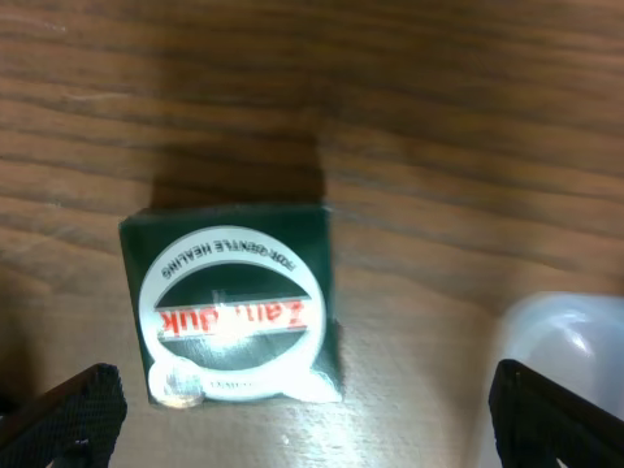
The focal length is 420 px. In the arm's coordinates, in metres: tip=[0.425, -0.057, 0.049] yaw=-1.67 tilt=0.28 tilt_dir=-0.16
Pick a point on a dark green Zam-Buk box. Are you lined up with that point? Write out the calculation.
Dark green Zam-Buk box: pixel (229, 265)
Where the gripper would land: (292, 327)
Offset right in the image: about -0.018 m
Offset up in the image: about 0.019 m
Image right, in the arm's axes = (cos(yaw), sin(yaw)) = (cos(-1.67), sin(-1.67)) = (-0.099, -0.995)
Image up, in the arm's axes = (-sin(yaw), cos(yaw)) = (0.995, -0.099)
Move = offset right * image right + offset up * image up = -0.018 * (-0.099, -0.995) + 0.019 * (0.995, -0.099) = (0.021, 0.016) m
New position = tip + move = (0.425, -0.057) + (0.021, 0.016) = (0.446, -0.041) m
Length of the move = sqrt(0.021^2 + 0.016^2) = 0.026 m
Lined up (within 0.02 m)? 0.026 >= 0.02, so no
